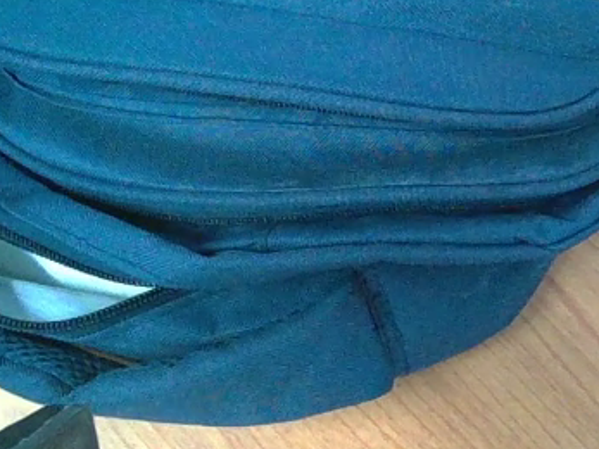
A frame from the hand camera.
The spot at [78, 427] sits 93 millimeters from the camera.
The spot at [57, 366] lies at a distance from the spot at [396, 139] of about 123 millimeters.
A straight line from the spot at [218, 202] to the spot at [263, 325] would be 41 millimeters long.
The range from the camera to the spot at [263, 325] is 216 millimeters.
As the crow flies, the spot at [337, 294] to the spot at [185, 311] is 47 millimeters.
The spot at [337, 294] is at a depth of 212 millimeters.
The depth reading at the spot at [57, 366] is 215 millimeters.
